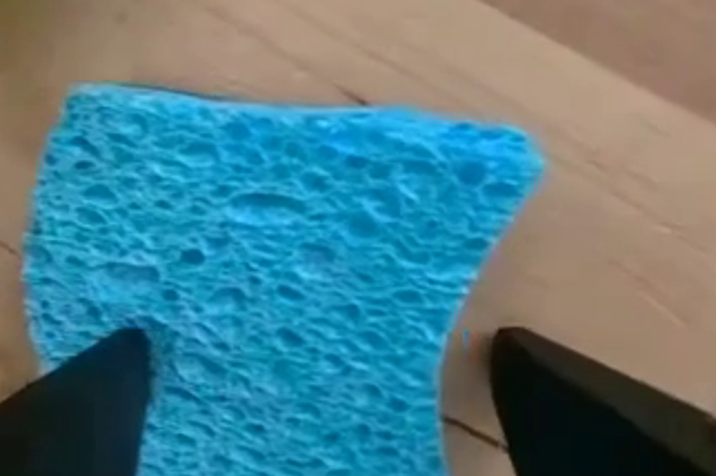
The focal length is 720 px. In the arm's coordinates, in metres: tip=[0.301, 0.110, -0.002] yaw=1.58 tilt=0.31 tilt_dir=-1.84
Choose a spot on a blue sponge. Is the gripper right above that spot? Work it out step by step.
Blue sponge: at (250, 321)
Where the gripper would land: (330, 354)
Offset right in the image ≈ -0.012 m
Offset up in the image ≈ 0.004 m
Image right, in the arm's axes = (cos(yaw), sin(yaw)) = (cos(1.58), sin(1.58)) = (-0.009, 1.000)
Image up, in the arm's axes = (-sin(yaw), cos(yaw)) = (-1.000, -0.009)
Move = offset right × image right + offset up × image up = -0.012 × (-0.009, 1.000) + 0.004 × (-1.000, -0.009) = (-0.004, -0.012) m
Goal = tip + move = (0.301, 0.110) + (-0.004, -0.012) = (0.297, 0.098) m
Distance to move = √((-0.004)² + (-0.012)²) = 0.013 m
Lined up (within 0.02 m)? 0.013 < 0.02, so yes
